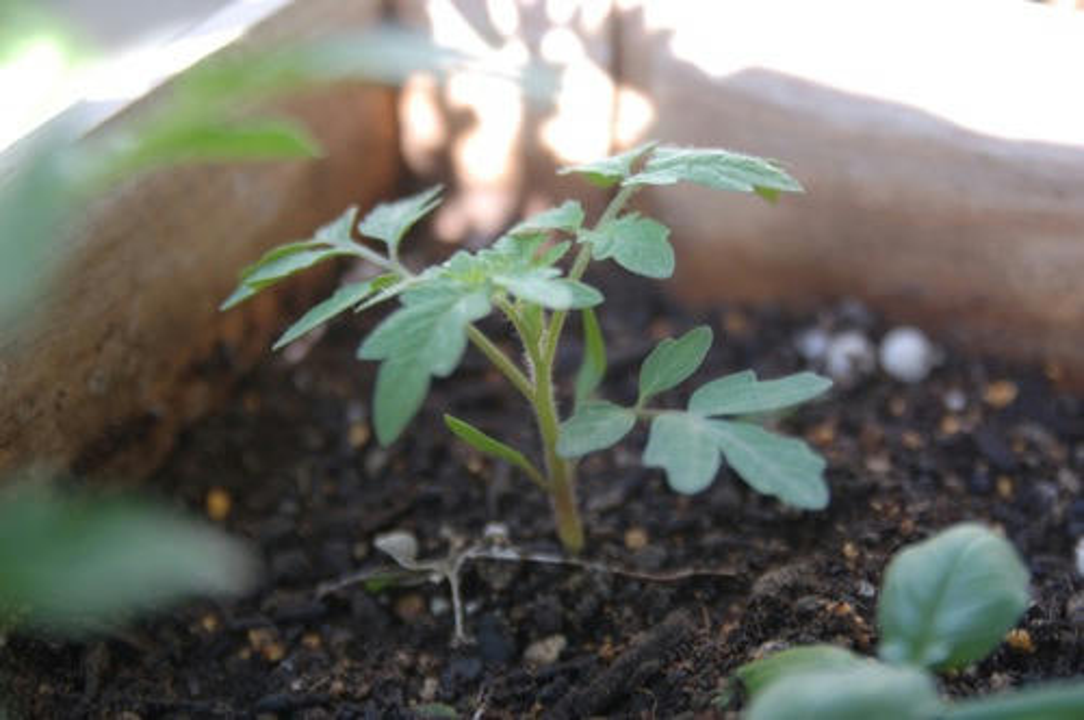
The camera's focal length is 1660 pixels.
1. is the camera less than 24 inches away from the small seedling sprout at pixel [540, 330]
Yes.
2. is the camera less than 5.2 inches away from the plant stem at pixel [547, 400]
No.
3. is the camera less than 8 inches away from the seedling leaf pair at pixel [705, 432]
No.
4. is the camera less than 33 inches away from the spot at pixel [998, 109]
Yes.
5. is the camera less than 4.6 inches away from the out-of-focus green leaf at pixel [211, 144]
No.
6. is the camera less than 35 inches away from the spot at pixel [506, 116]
Yes.
